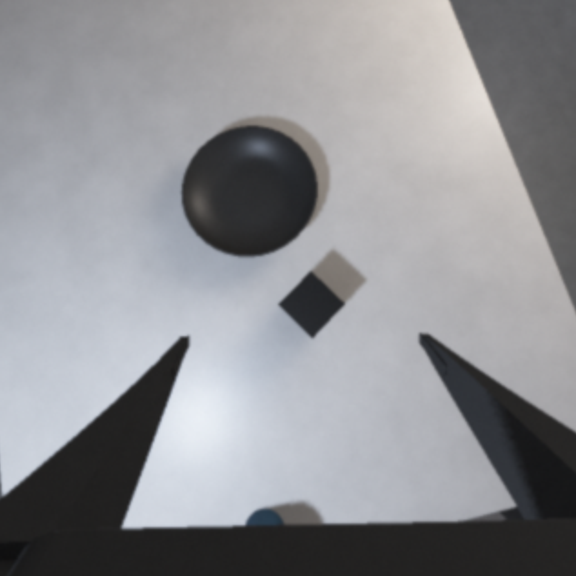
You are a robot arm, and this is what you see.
Input: In the direction the gripper is pointing, how far off is the cube, in inches? Answer in JSON.
Output: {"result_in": 10.2}
Input: Aligning with the bowl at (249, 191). Lateral correction? Vertical correction, in inches? Answer in JSON. Use signs: + is left and down.
Output: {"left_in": 1.9, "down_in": -0.7}
Input: Is the bowl still farther away than 30 inches along the line the tool tip is pointing? Answer in JSON.
Output: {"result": false}
Input: In the gripper's frame of reference, is the surface at (467, 193) up or down from the jaws' axis, and how much, in inches? Answer in JSON. Count down as positive.
Output: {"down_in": -0.6}
Input: Along the gripper's pointing direction, how far is the fingertip plane from the surface at (133, 217), in inches? Answer in JSON.
Output: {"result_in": 14.6}
Input: Relative to the gripper, how far over to the left or right is the cube, in inches? Answer in JSON. Positive means left.
Output: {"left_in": -1.1}
Input: gripper to the surface at (264, 215): go left or go right? Answer in JSON.
Output: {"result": "left"}
